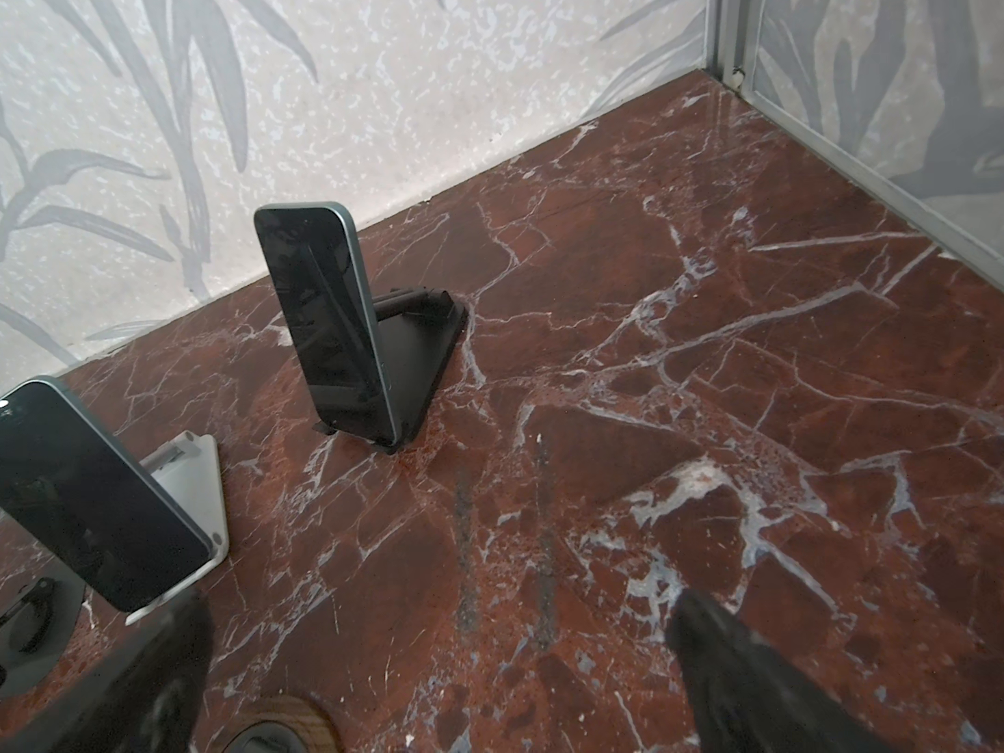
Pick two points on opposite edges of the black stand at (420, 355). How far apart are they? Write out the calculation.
Physical size ≈ 9.7 cm
Edges: (420, 288), (420, 427)
Size in the image = 427 − 288 = 139 px
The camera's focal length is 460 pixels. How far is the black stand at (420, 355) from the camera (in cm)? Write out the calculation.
Depth = focal length × physical size ÷ size in the image = 460 × 9.7 ÷ 139 = 32.1 cm
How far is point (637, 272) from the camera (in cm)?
32.7
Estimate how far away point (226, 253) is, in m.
0.527
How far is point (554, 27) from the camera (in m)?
0.423
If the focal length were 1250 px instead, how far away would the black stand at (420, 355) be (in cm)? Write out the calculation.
Depth = focal length × physical size ÷ size in the image = 1250 × 9.7 ÷ 139 = 87.2 cm
